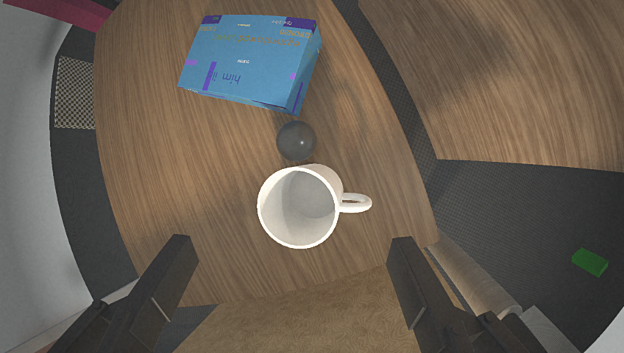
Distance to the mug near <305, 204> exceeds distance to the ball near <296, 140> by how much?
Answer: 2.3 inches
Report the depth value at the box near <253, 60>.
Answer: 10.3 inches
Please tell me the depth of the spot at <306, 304> as seen from the camera.
Answer: 20.9 inches
how far away is the mug near <305, 204> from the box near <253, 60>
Answer: 8.6 inches
